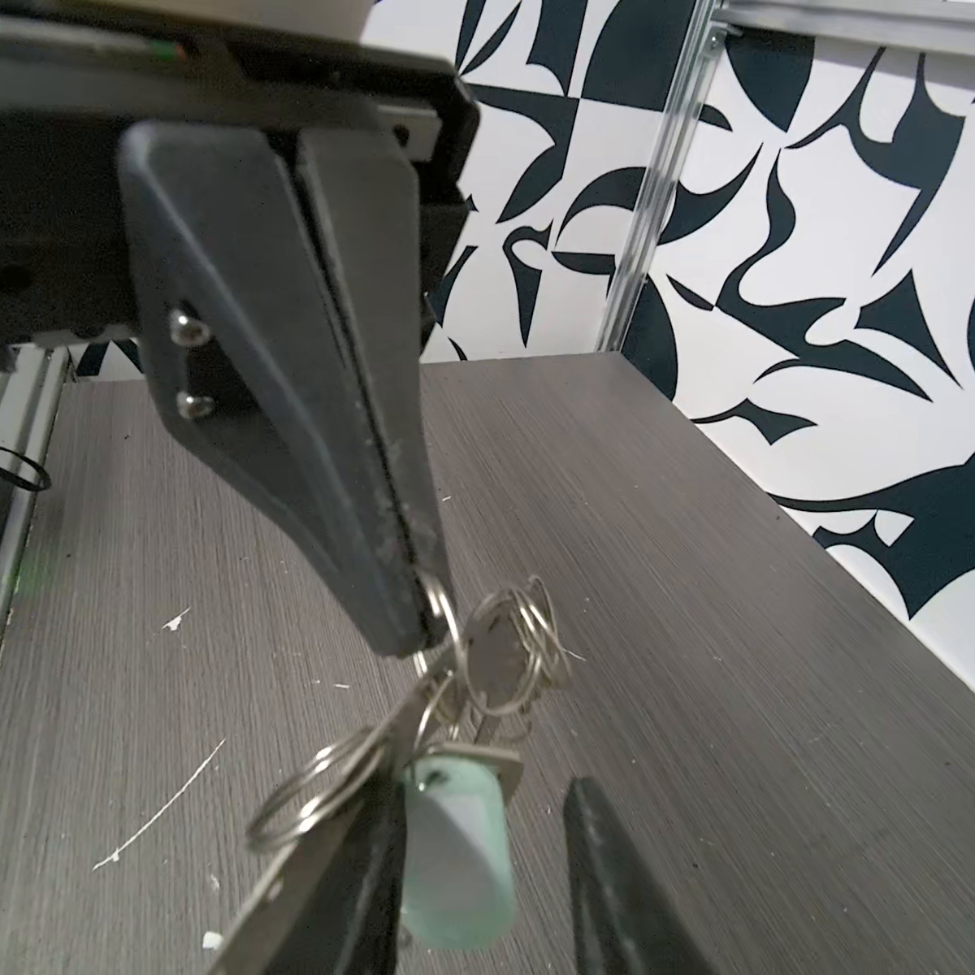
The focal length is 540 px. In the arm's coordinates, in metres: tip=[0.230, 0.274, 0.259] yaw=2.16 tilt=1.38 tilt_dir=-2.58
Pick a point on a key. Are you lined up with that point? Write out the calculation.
Key: at (461, 843)
Going straight down, the gripper lands at: (482, 804)
Error right in the picture: about -0.004 m
Error up in the picture: about -0.007 m
Picture right, in the arm's axes = (cos(yaw), sin(yaw)) = (cos(2.16), sin(2.16)) = (-0.556, 0.831)
Picture up, in the arm's axes = (-sin(yaw), cos(yaw)) = (-0.831, -0.556)
Move = error right * picture right + error up * picture up = -0.004 * (-0.556, 0.831) + (-0.007) * (-0.831, -0.556) = (0.008, 0.001) m
New position = tip + move = (0.230, 0.274) + (0.008, 0.001) = (0.238, 0.275) m
Length of the move = sqrt(0.008^2 + 0.001^2) = 0.008 m
Lined up (within 0.02 m)? 0.008 < 0.02, so yes
